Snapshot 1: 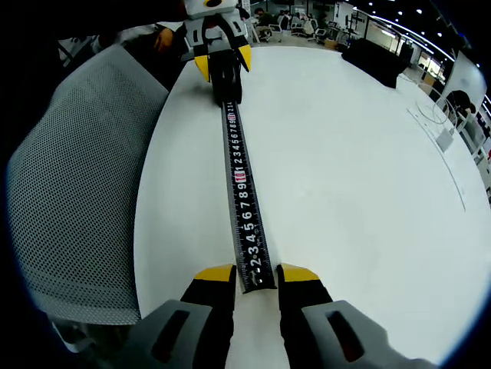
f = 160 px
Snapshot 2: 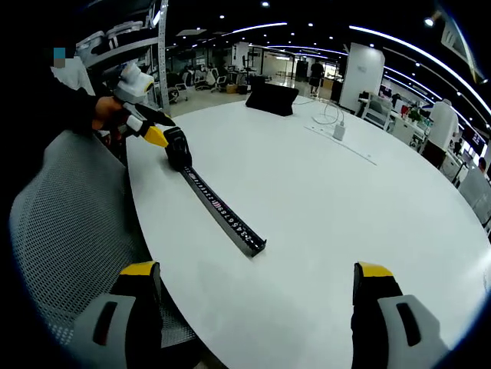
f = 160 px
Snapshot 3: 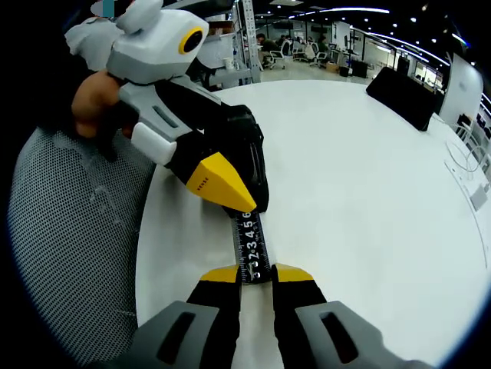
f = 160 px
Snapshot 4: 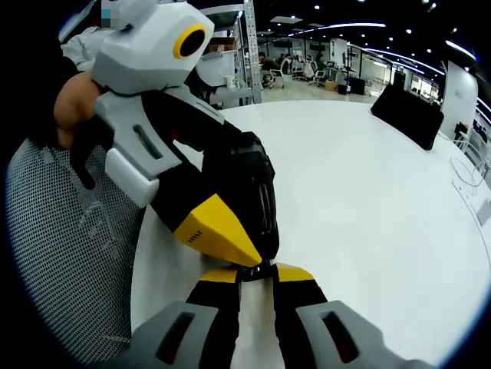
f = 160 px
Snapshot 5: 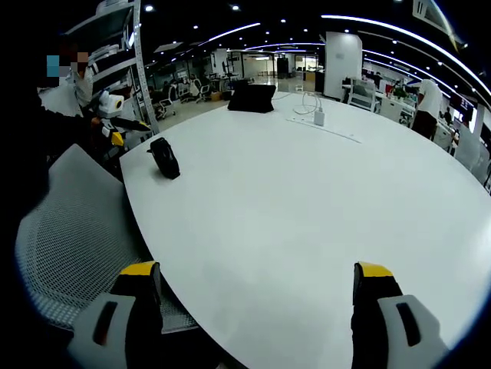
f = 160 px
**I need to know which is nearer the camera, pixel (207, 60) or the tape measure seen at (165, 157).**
The tape measure seen at (165, 157)

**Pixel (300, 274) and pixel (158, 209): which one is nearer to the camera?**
Pixel (300, 274)

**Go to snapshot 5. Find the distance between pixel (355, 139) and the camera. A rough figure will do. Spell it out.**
Forty-four centimetres

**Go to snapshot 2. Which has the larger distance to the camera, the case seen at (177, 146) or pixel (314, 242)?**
The case seen at (177, 146)

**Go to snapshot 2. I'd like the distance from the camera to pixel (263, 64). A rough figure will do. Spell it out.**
Four hundred fifty centimetres

